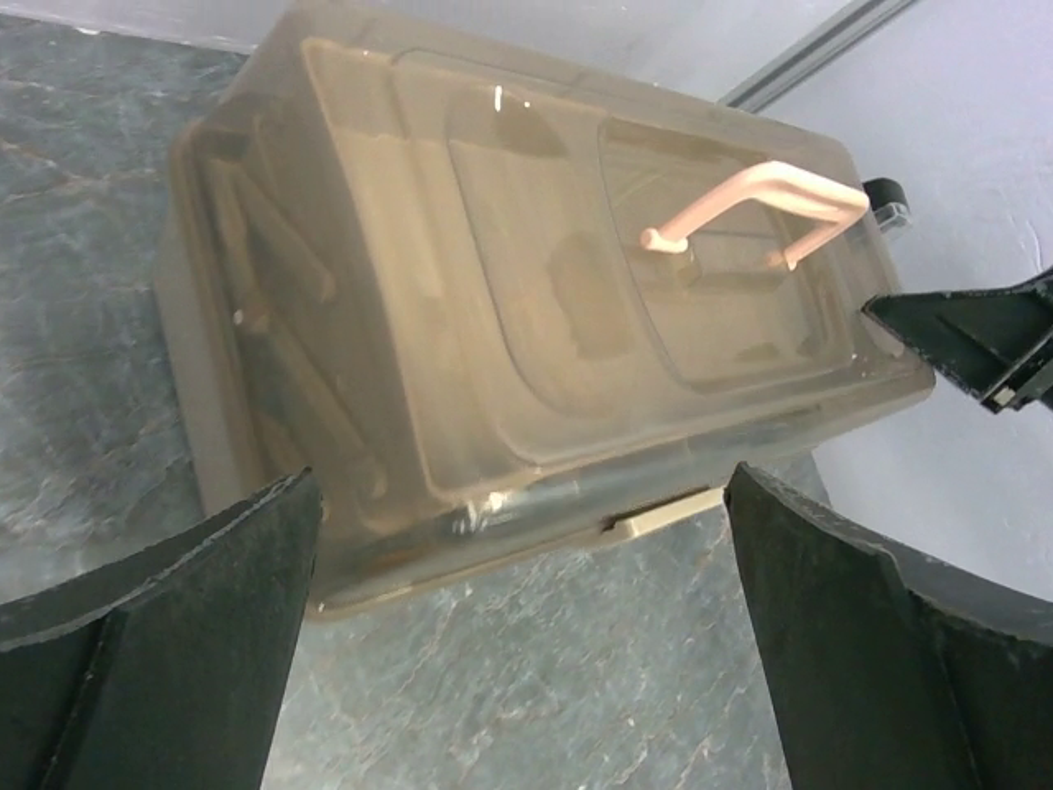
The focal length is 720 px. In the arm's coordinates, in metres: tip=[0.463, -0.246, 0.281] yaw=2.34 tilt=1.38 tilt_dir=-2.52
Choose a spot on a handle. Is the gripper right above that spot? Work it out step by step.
Handle: pixel (782, 185)
Going straight down, the gripper lands at: (197, 629)
Error right in the picture ≈ 0.128 m
Error up in the picture ≈ 0.152 m
Picture right, in the arm's axes = (cos(yaw), sin(yaw)) = (cos(2.34), sin(2.34)) = (-0.696, 0.718)
Picture up, in the arm's axes = (-sin(yaw), cos(yaw)) = (-0.718, -0.696)
Move = error right × picture right + error up × picture up = 0.128 × (-0.696, 0.718) + 0.152 × (-0.718, -0.696) = (-0.198, -0.014) m
New position = tip + move = (0.463, -0.246) + (-0.198, -0.014) = (0.265, -0.260) m
Distance to move = √((-0.198)² + (-0.014)²) = 0.198 m
Lined up (within 0.02 m)? 0.198 ≥ 0.02, so no
